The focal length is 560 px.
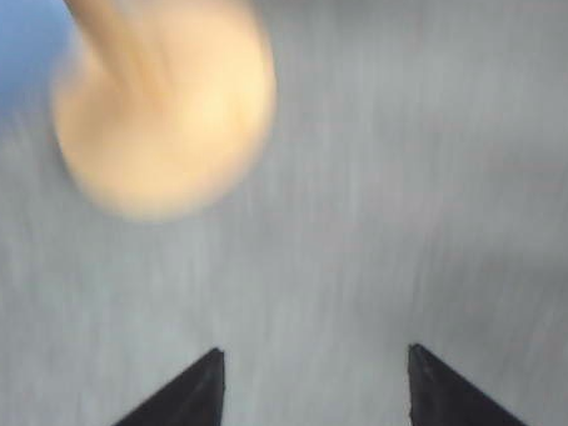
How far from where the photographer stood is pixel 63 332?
13.49 inches

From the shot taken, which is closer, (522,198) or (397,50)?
(522,198)

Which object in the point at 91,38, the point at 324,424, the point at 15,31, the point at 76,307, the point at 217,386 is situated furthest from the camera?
the point at 76,307

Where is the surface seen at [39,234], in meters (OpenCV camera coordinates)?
(-0.156, 0.014, 0.373)

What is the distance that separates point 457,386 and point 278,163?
25.7cm

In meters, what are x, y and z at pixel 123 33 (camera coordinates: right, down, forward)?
(-0.088, -0.099, 0.321)

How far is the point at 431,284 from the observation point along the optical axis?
0.298m

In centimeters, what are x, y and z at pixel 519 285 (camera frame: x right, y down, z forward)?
(12.2, 3.8, 28.7)

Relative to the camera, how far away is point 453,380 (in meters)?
0.105

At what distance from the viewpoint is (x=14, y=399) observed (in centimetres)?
33.4

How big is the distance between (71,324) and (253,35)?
0.213 m

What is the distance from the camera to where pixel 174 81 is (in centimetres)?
37.3

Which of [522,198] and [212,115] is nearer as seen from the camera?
[522,198]

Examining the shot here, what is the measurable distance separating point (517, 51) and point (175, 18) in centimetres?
22.3

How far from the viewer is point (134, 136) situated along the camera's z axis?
0.368 meters

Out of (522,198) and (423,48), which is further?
(423,48)

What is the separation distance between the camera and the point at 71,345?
1.109 ft

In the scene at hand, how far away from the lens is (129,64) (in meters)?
0.337

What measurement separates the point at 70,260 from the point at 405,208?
0.208 metres

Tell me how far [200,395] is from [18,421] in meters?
0.278

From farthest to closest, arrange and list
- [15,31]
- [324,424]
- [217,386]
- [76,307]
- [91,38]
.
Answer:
[76,307]
[91,38]
[324,424]
[15,31]
[217,386]

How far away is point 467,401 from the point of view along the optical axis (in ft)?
0.314
